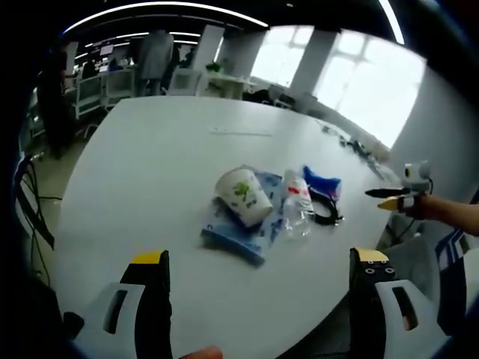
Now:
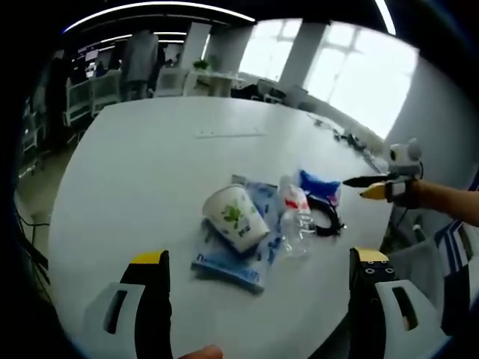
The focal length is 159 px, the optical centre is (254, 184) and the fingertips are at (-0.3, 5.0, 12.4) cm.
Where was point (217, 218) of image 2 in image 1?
[228, 193]
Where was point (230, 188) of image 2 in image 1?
[241, 169]
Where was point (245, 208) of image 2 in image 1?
[253, 186]
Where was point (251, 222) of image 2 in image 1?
[258, 197]
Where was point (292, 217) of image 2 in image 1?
[294, 203]
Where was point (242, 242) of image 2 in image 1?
[249, 216]
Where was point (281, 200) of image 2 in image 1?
[285, 187]
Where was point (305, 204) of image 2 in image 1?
[306, 191]
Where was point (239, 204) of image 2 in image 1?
[248, 182]
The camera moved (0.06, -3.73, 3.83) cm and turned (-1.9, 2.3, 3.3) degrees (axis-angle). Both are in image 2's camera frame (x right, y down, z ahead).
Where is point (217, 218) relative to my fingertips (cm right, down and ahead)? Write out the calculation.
In image 1: (228, 193)
Lens distortion: small
With the camera's turn undone = (228, 193) rotated by (1.9, -2.3, -3.3) degrees = (222, 189)
Disparity in y = 189 - 218 = -29 px
Pixels from centre = 189 - 184 = 5 px
Depth = (focal length * move down - pixels from centre * move ahead) / disparity = (159 * (-3.73) - 5 * 3.83) / (-29) = (-593.07 - 19.15) / (-29) = -612.22 / (-29) = 21.1 cm
Right of the camera ≈ -5.2 cm
Down from the camera ≈ 4.7 cm
From the fingertips = (right, down, depth) - fingertips = (-5.2, 4.7, 21.1) - (-0.3, 5.0, 12.4) = (-4.9, -0.3, 8.7) cm
Between the fingers? no
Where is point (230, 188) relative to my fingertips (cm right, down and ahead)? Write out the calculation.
In image 1: (241, 169)
Lens distortion: small
With the camera's turn undone = (241, 169) rotated by (1.9, -2.3, -3.3) degrees = (233, 165)
Disparity in y = 165 - 188 = -23 px
Pixels from centre = 165 - 184 = -19 px
Depth = (focal length * move down - pixels from centre * move ahead) / disparity = (159 * (-3.73) - (-19) * 3.83) / (-23) = (-593.07 - (-72.77)) / (-23) = -520.3 / (-23) = 22.6 cm
Right of the camera = (x - centre x) * depth / focal length = (230 - 254) * 22.6 / 159 = -3.4 cm
Down from the camera = (y - centre y) * depth / focal length = (188 - 184) * 22.6 / 159 = 0.6 cm
From the fingertips = (right, down, depth) - fingertips = (-3.4, 0.6, 22.6) - (-0.3, 5.0, 12.4) = (-3.1, -4.4, 10.2) cm
Between the fingers? no
